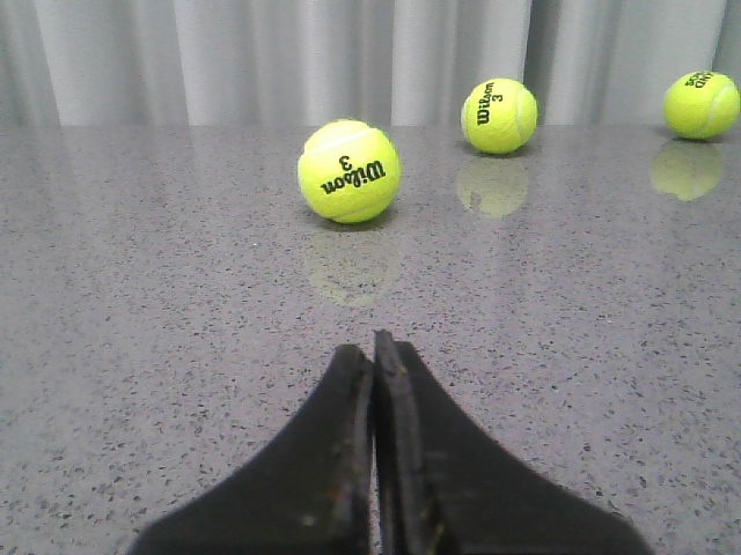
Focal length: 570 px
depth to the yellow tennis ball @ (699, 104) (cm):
53.5
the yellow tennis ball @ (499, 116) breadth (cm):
6.6
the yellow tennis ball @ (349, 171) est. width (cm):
6.3
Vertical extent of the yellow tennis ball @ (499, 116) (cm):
6.0
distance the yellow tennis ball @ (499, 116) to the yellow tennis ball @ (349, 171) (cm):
20.9
